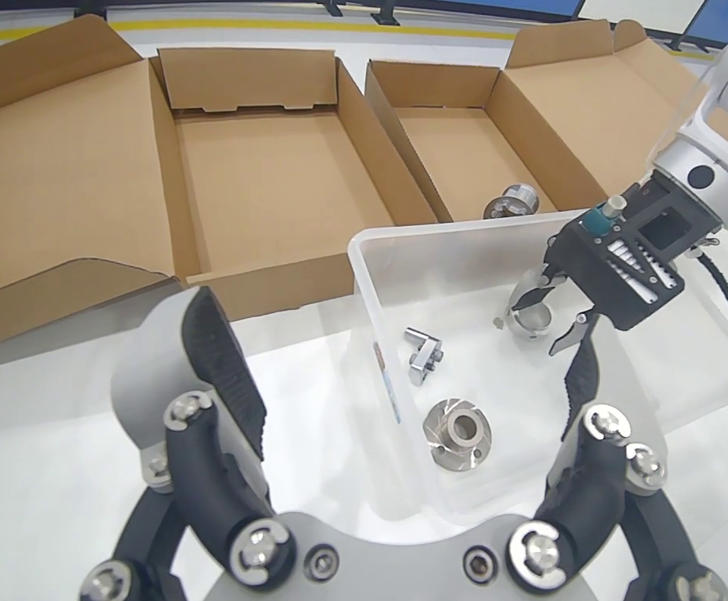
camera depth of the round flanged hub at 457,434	0.30 m.
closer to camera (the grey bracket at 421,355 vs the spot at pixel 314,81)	The grey bracket at 421,355.
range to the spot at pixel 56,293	0.25 m.
